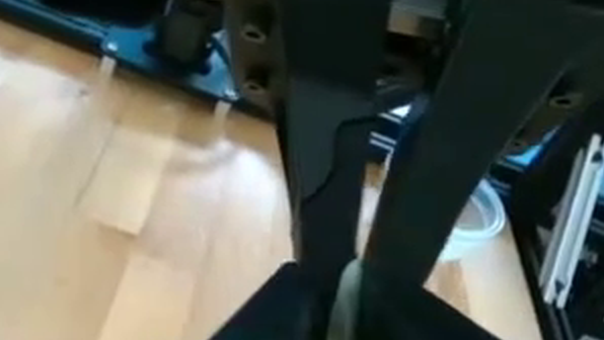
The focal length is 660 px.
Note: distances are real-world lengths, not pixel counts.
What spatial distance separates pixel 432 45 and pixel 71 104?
430 millimetres

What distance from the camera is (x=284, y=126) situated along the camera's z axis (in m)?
0.137

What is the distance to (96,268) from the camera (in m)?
0.408

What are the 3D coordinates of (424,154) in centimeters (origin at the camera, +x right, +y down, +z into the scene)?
(2.4, -0.3, 13.2)

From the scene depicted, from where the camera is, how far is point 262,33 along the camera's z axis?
134 mm

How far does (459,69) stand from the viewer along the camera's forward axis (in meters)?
0.131

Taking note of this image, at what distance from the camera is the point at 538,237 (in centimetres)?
64.1

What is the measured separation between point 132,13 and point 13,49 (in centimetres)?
43.3

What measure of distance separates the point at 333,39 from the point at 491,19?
0.030 m

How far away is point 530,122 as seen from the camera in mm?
140

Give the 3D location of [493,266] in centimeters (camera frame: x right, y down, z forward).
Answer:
(16.8, 8.5, 59.4)

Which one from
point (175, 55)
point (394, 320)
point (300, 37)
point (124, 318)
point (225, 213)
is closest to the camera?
point (394, 320)

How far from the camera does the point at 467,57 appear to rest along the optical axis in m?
0.130

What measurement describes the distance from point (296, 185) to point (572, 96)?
0.192 feet

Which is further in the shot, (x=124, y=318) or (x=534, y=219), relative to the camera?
(x=534, y=219)

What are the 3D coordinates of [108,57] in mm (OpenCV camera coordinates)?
(-170, -99, 565)

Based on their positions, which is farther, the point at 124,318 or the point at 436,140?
the point at 124,318

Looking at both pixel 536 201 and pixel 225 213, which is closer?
pixel 225 213

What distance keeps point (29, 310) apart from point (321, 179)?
29.3cm

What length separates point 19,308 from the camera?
0.363 meters

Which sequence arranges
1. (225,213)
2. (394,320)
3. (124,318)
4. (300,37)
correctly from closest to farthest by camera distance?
(394,320), (300,37), (124,318), (225,213)

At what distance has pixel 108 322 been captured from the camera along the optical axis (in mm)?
383
